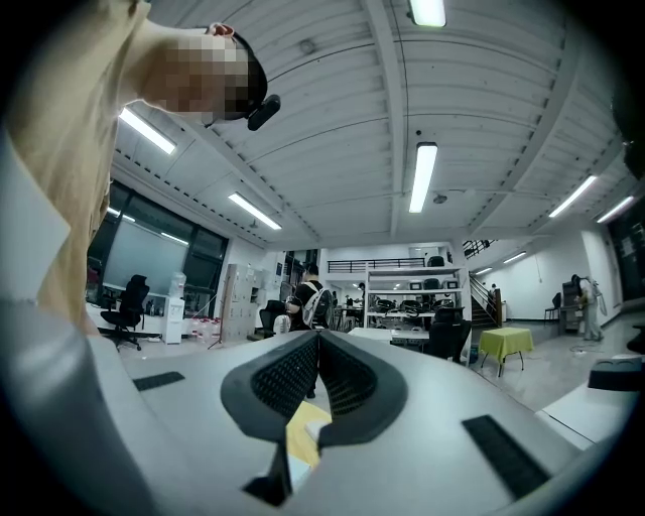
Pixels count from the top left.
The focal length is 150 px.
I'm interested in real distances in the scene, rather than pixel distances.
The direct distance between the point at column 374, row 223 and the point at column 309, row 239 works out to one hundred seventy-seven centimetres.
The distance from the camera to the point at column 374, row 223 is three hundred twenty-one centimetres.
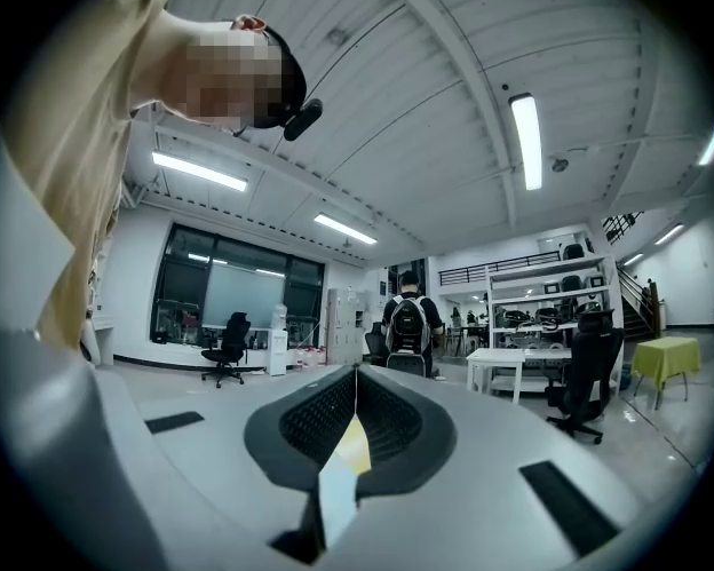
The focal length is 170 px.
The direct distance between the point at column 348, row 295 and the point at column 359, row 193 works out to two hundred thirty-five centimetres.
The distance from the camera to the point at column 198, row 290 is two hundred seventy-one centimetres.
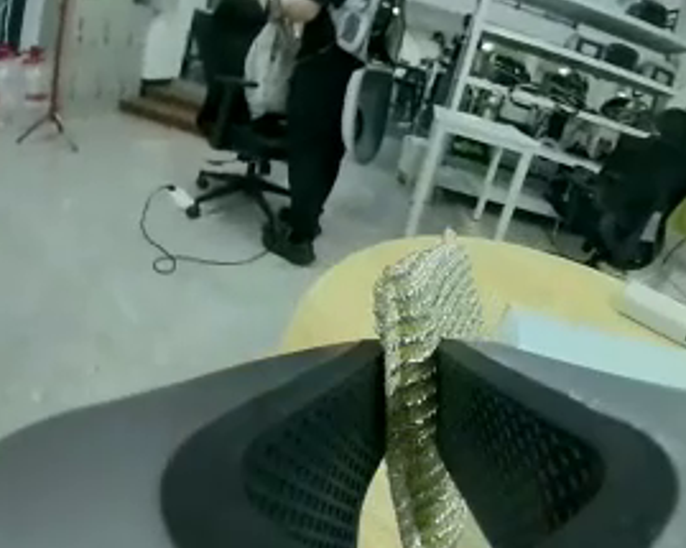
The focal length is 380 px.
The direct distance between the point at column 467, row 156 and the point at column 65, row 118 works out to three hundred forty-four centimetres.
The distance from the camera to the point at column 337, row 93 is one hundred forty-two centimetres.
